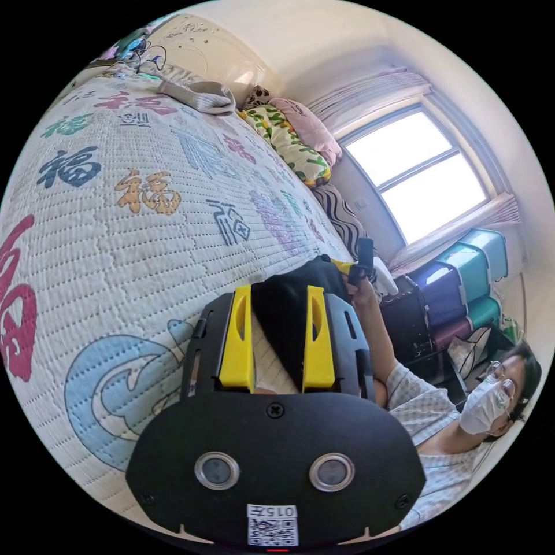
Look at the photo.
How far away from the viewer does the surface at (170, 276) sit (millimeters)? 121 millimeters
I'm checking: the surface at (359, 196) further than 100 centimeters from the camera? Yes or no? Yes
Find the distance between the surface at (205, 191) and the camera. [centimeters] 19.8 centimeters
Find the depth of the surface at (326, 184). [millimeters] 1428 millimeters
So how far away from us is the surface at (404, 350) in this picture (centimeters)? 107.4 centimeters
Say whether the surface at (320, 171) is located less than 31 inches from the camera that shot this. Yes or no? No
